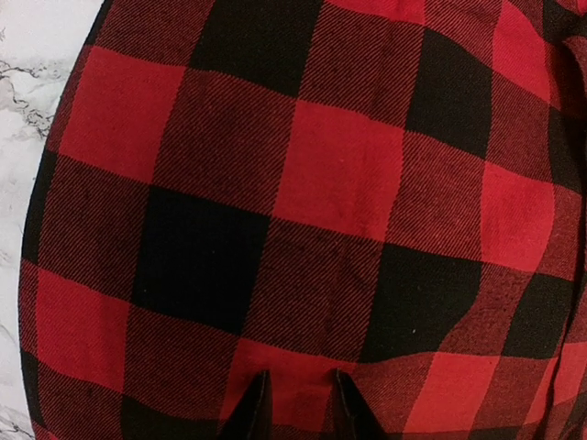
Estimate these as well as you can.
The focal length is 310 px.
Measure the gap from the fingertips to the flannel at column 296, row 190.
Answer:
Measured from the fingertips, the flannel at column 296, row 190 is 6.4 centimeters away.
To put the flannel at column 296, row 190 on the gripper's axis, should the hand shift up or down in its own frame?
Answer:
In the gripper's frame, pointing straight at the flannel at column 296, row 190 requires the gripper to move up.
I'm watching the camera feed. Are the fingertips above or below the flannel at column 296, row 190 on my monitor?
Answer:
In the camera image, the fingertips are below the flannel at column 296, row 190.
